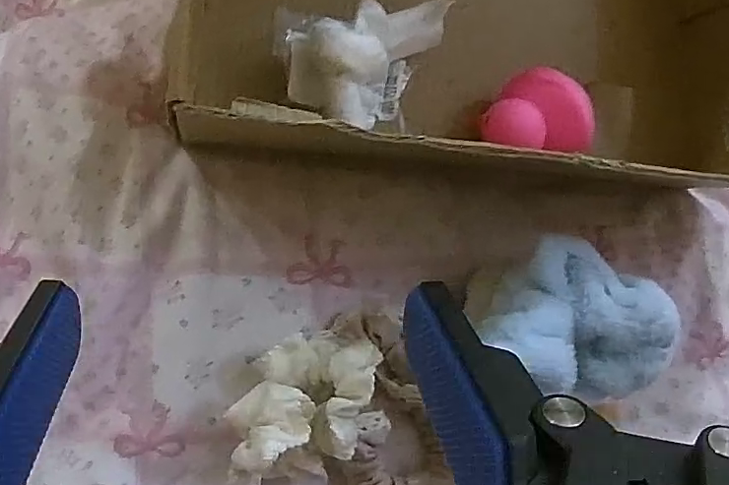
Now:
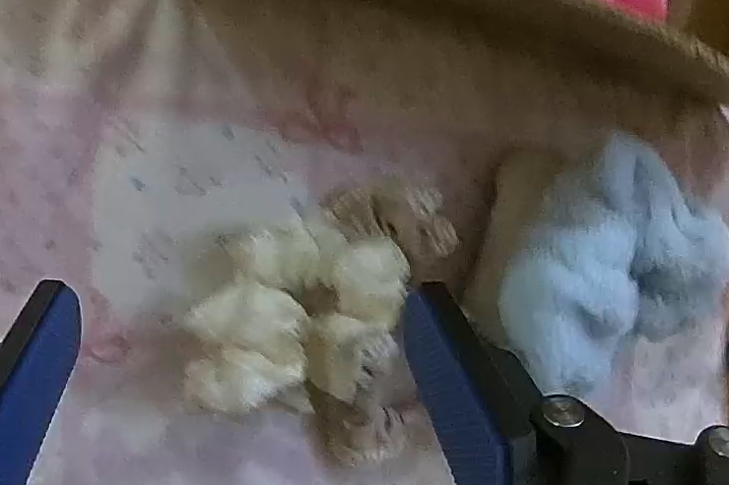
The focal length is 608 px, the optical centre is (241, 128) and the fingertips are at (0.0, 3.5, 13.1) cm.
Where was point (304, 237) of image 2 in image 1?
[307, 348]
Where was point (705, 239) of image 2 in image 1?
[639, 304]
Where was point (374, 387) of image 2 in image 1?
[377, 456]
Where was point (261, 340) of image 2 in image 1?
[276, 417]
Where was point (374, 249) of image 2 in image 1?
[357, 349]
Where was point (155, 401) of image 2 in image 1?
out of view
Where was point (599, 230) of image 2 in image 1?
[537, 311]
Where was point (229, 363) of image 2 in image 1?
[254, 435]
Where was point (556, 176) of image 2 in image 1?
[502, 277]
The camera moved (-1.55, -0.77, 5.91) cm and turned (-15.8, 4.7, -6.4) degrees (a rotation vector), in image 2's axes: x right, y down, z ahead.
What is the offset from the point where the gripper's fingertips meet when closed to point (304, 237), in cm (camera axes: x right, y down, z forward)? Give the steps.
Same point in image 1: (307, 348)
Lens distortion: small
Without the rotation = (307, 348) rotated by (15.8, -4.7, 6.4) degrees = (240, 174)
Parallax in x = 240 - 304 = -64 px
Pixels from centre = 240 - 241 = -1 px
Depth = (focal length * move right - pixels from centre * move ahead) / parallax = (608 * (-1.55) - (-1) * 5.91) / (-64) = (-942.4 - (-5.91)) / (-64) = -936.49 / (-64) = 14.6 cm
Right of the camera = (x - centre x) * depth / focal length = (304 - 241) * 14.6 / 608 = 1.5 cm
Down from the camera = (y - centre y) * depth / focal length = (237 - 128) * 14.6 / 608 = 2.6 cm
From the fingertips = (right, down, depth) - fingertips = (1.5, 2.6, 14.6) - (0.0, 3.5, 13.1) = (1.5, -0.9, 1.5) cm
Between the fingers? no
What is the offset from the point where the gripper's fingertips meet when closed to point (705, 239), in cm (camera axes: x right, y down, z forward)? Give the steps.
Same point in image 1: (639, 304)
Lens distortion: too large to triangulate
Depth ~ 13.6 cm
Right of the camera ~ 13.5 cm
Down from the camera ~ 3.2 cm
From the fingertips = (right, down, depth) - fingertips = (13.5, 3.2, 13.6) - (0.0, 3.5, 13.1) = (13.5, -0.3, 0.5) cm
Between the fingers? no
